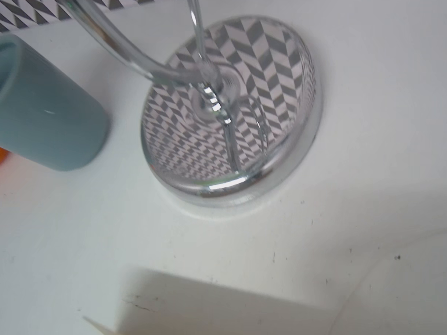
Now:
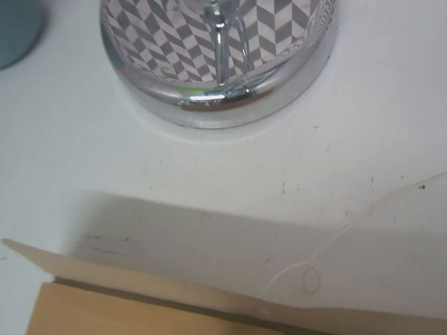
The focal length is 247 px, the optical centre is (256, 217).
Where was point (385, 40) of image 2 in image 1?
[364, 112]
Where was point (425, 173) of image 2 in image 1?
[399, 241]
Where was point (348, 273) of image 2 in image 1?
out of view
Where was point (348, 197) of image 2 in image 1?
[324, 265]
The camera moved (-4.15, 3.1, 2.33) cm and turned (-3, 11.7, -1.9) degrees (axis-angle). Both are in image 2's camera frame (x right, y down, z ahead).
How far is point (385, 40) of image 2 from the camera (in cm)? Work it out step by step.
Match in image 1: (364, 112)
Lens distortion: small, but non-square pixels can throw off triangulation
Estimated depth ≈ 16.1 cm
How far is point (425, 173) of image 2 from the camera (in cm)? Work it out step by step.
Match in image 1: (399, 241)
Lens distortion: small
With the camera's turn undone = (399, 241) rotated by (3, -11.7, 1.9) degrees = (337, 230)
Disparity in x = 337 - 425 = -88 px
Pixels from centre = 337 - 256 = 81 px
Depth = (focal length * move right - pixels from centre * move ahead) / disparity = (247 * (-4.15) - 81 * 2.33) / (-88) = (-1025.05 - 188.73) / (-88) = -1213.78 / (-88) = 13.8 cm
